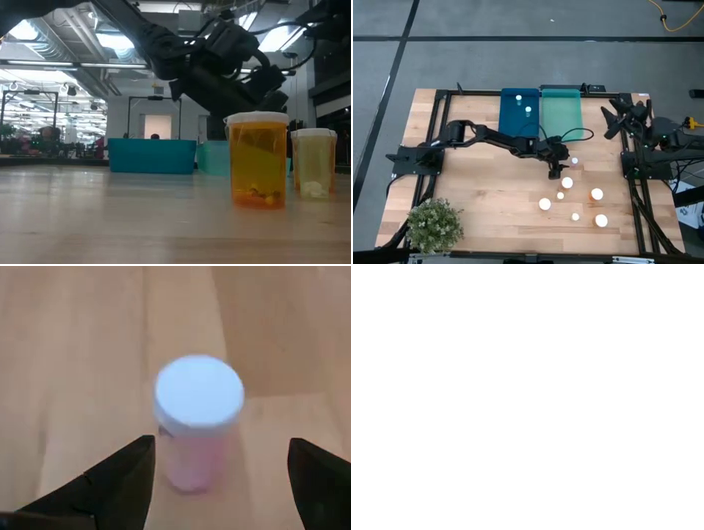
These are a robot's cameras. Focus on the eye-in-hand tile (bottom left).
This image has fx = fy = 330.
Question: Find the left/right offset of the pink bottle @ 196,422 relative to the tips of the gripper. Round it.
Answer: Left by 1 cm.

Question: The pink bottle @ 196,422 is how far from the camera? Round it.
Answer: 10 cm.

